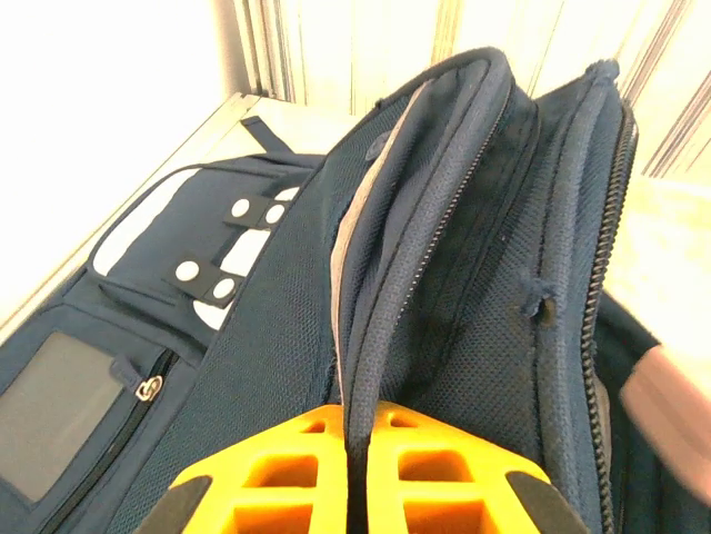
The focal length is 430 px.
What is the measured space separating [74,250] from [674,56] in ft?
2.207

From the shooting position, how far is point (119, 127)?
1.569 feet

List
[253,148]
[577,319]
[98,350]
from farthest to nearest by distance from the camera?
[253,148] → [98,350] → [577,319]

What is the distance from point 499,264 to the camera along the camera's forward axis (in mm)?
90

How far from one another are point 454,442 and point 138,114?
542 mm

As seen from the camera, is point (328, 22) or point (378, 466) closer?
point (378, 466)

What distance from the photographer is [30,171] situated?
1.287ft

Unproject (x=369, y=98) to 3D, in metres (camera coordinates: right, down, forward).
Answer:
(0.026, -0.234, 0.610)

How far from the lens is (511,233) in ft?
0.297

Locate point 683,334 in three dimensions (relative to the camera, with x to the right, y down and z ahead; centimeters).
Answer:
(28.4, 6.0, 36.5)

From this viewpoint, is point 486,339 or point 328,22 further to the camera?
point 328,22

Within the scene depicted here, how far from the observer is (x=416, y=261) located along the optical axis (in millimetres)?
76

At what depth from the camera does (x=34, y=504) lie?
26.9 cm

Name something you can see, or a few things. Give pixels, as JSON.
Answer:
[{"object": "student bag", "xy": [256, 323]}]

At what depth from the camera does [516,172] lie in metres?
0.096

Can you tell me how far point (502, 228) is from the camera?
0.093m

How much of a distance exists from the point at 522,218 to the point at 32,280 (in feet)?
1.588

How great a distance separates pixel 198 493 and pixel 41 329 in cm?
36.9
